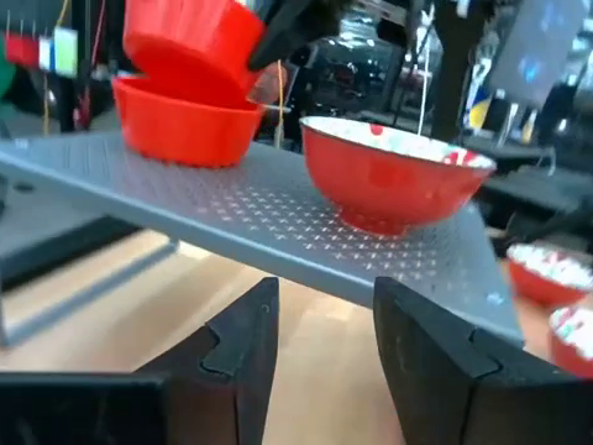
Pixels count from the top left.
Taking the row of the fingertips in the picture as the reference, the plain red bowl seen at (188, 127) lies above it.
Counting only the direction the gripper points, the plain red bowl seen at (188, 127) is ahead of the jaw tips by 21.4 cm.
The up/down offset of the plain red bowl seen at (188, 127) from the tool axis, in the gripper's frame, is 2.1 cm up.
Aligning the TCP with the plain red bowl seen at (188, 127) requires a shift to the left.
